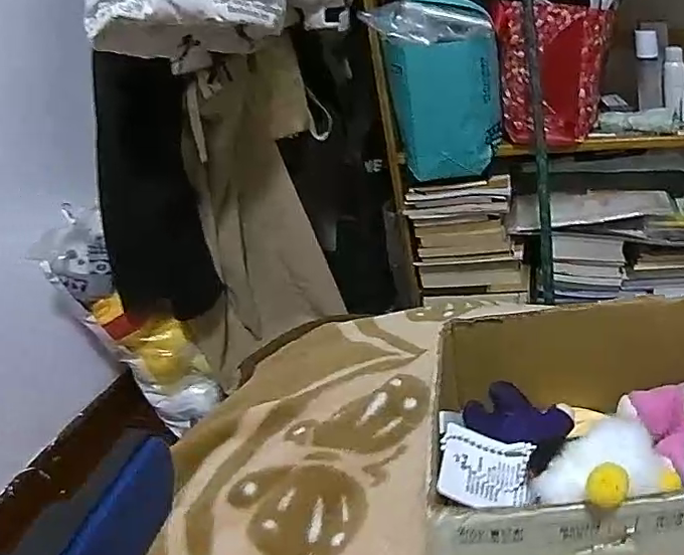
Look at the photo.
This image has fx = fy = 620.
Distance from camera: which is greater, the surface at 135,43 or the surface at 139,476? -> It would be the surface at 135,43.
Where in the image do you see a cardboard box, and how far from the camera (in cm)? Write 'N/A' for anything that's not in the picture. -> 571,552, 22.2 centimeters
How far does the surface at 1,322 lie from the point of view of this shot? Answer in cm. -> Somewhere near 101.8 centimeters.
How far would I have to move to get from the white duck plush located at 607,472 to the surface at 314,542 in a straight line? Answer in cm. Write 'N/A' for anything that's not in the picture. -> About 23.1 centimeters.
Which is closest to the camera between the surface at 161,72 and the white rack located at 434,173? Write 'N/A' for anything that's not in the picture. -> N/A
Give a pixel on the dark purple plush, and its distance along the optical axis in cm. Write 'N/A' for anything that's not in the picture. -> 516,411, 29.3 centimeters
